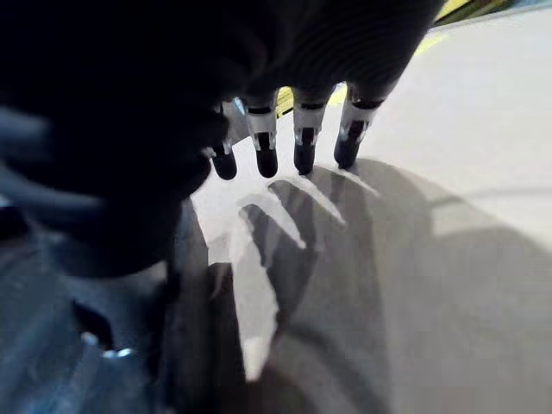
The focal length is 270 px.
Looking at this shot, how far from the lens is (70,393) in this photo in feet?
0.233

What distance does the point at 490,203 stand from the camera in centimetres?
8.9

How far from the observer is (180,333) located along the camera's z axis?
3.18 inches

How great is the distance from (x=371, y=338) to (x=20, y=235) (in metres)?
0.159

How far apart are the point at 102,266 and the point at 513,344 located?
10.4 cm

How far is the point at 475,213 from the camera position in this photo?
0.296 feet

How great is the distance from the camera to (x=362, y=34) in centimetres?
6.3

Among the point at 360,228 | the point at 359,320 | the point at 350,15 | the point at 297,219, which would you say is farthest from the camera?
the point at 297,219

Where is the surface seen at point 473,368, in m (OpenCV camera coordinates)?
(0.051, 0.036, 0.065)

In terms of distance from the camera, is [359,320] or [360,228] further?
[360,228]

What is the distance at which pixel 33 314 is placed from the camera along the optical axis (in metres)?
0.085

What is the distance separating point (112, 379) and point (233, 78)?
0.268 ft

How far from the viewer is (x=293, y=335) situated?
0.087 metres

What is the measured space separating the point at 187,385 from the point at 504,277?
0.094 metres

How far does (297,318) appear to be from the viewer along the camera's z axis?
92 millimetres

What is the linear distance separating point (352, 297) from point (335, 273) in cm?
1.2

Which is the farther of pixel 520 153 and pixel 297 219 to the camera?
pixel 297 219

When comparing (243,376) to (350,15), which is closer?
(350,15)

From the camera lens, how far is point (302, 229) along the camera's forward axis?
127 mm

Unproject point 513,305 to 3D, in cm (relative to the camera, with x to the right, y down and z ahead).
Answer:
(6.7, 2.3, 7.2)

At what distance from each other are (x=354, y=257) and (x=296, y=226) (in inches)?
1.38

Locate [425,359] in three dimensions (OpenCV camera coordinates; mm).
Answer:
(42, 36, 70)

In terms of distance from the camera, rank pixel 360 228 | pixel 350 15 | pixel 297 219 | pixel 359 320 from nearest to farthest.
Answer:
pixel 350 15 < pixel 359 320 < pixel 360 228 < pixel 297 219
